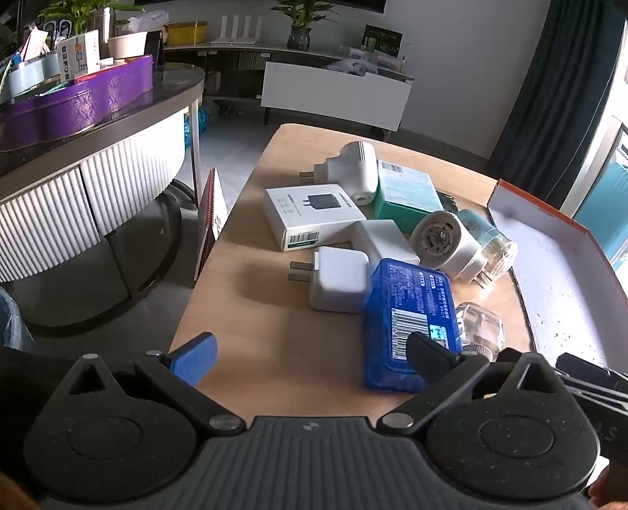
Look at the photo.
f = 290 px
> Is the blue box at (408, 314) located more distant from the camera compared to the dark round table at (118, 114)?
No
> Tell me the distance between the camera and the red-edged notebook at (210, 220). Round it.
56 centimeters
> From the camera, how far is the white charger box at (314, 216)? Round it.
24 centimeters
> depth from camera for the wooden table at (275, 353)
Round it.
18 centimeters
